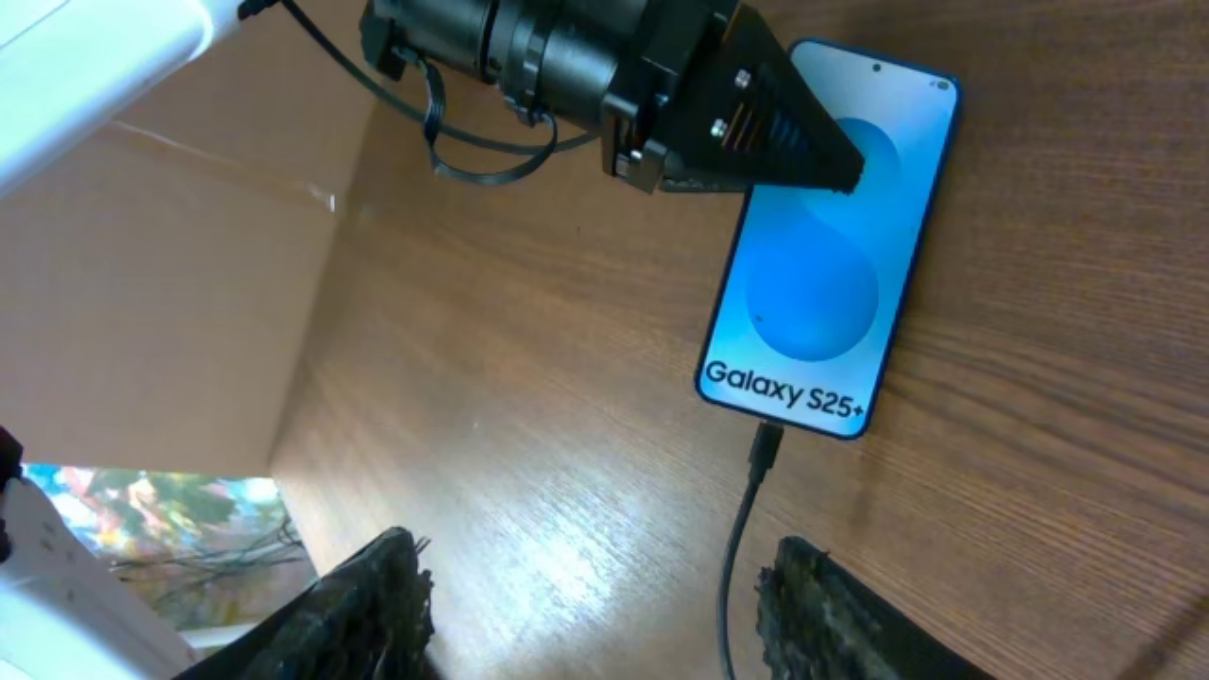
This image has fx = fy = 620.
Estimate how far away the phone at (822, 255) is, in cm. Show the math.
True size ≈ 15.5 cm
Edges: (775, 421), (880, 58)
Apparent size = √((880 - 775)² + (421 - 58)²) = 378 px
Distance = focal length · true size / apparent size = 620 · 15.5 / 378 = 25.4 cm
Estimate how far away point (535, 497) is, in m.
0.412
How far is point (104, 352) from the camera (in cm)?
71.5
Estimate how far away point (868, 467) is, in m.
0.257
